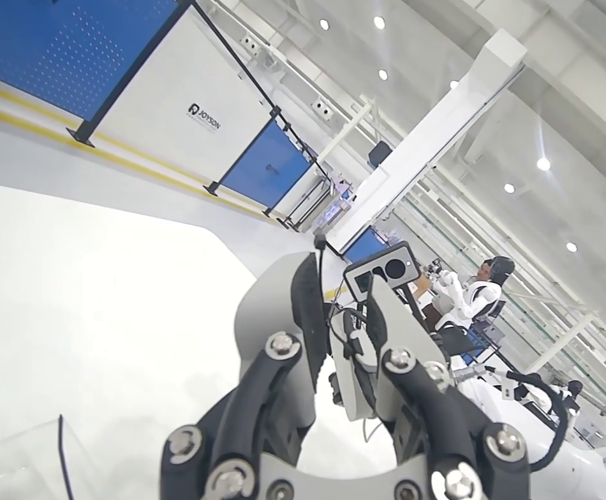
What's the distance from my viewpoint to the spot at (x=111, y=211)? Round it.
19in
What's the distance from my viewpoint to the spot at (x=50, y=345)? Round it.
10in
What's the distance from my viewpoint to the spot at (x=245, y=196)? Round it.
155in
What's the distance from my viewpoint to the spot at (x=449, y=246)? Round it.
226in
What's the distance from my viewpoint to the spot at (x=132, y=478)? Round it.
8in
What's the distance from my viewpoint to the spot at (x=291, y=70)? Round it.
217in
